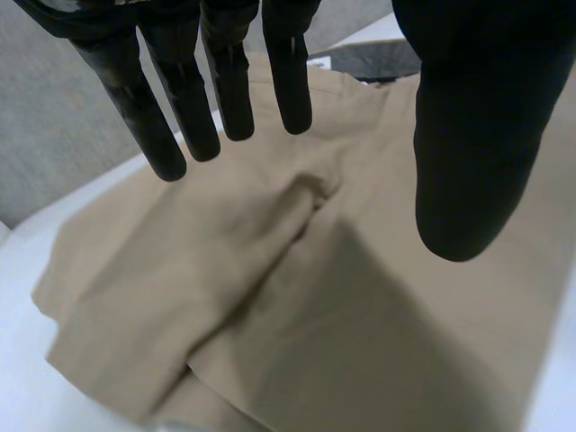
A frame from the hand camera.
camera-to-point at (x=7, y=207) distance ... 71.3 cm.
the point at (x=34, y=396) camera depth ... 32.7 cm.
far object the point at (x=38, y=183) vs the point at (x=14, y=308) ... The point at (x=38, y=183).
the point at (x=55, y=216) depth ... 66.8 cm.
